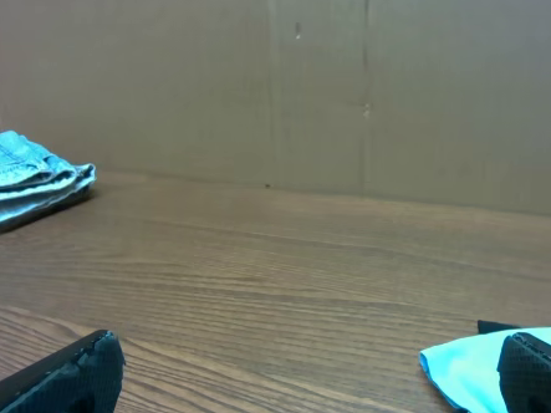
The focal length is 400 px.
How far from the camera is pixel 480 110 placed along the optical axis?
52.9 centimetres

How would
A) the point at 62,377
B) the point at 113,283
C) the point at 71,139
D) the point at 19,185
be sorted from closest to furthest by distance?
the point at 62,377, the point at 113,283, the point at 19,185, the point at 71,139

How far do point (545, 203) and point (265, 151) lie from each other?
435mm

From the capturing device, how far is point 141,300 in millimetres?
437

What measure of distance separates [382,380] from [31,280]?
40.8 cm

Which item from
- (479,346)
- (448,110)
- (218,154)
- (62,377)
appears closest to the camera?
(62,377)

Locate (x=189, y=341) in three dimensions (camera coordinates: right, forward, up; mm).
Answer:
(-77, 376, -123)

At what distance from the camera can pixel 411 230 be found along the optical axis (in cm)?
53.3

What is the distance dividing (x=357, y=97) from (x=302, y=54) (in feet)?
0.34

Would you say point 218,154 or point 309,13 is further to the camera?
point 218,154

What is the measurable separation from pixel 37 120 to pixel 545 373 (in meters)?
1.00

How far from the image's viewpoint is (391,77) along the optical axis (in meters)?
0.56

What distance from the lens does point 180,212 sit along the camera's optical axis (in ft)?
2.08

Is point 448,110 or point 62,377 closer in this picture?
point 62,377

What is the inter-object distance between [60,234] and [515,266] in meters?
0.60

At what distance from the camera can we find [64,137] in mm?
872

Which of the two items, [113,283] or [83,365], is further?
[113,283]

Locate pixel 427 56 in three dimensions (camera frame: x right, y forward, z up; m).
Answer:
(0.207, 0.531, 0.204)

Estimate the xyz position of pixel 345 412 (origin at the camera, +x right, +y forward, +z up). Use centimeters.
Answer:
(5.2, 29.3, -15.2)

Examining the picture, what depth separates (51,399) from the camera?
7.4 cm

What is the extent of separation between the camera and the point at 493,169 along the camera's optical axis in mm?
553

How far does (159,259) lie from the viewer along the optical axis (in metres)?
0.51

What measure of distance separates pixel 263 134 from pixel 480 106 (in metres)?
0.34
